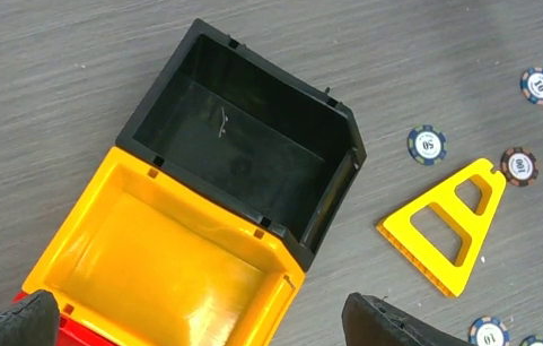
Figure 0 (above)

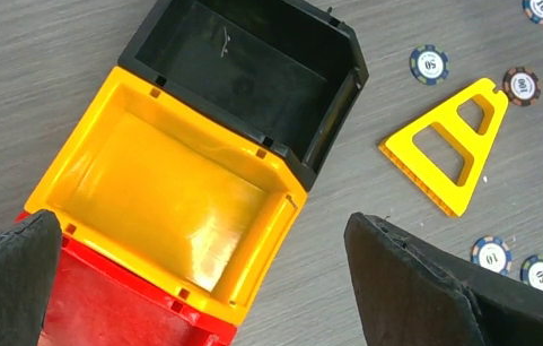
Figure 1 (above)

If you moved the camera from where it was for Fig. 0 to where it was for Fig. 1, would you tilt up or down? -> Down
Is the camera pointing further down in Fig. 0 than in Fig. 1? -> No
